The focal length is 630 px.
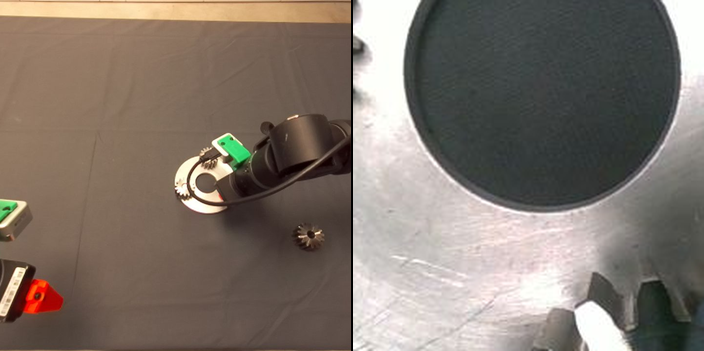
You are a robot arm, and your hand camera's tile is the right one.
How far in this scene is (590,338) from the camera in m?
0.076

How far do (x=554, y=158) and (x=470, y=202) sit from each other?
0.019m

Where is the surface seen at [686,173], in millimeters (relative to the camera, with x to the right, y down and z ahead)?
(30, 0, 118)

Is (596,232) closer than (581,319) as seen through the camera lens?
No

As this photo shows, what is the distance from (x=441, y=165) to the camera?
12.4 centimetres

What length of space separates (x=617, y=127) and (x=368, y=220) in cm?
5.1

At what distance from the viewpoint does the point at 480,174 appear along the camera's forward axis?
12.9cm

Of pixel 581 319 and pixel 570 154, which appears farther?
pixel 570 154

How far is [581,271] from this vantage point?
123mm

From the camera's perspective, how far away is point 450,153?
129mm

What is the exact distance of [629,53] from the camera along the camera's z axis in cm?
12.2

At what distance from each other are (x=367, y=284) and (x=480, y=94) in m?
0.043

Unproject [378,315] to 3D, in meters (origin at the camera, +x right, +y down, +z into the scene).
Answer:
(-0.029, 0.028, 0.127)

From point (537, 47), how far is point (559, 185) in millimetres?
27

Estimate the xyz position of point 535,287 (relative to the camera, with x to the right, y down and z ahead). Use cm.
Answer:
(0.2, 2.2, 12.4)

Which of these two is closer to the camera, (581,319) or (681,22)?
(581,319)

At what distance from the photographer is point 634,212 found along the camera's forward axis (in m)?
0.120

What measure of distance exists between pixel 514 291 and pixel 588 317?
0.049 metres

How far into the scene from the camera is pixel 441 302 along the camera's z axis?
0.413 ft

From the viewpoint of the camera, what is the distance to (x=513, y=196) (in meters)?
0.128
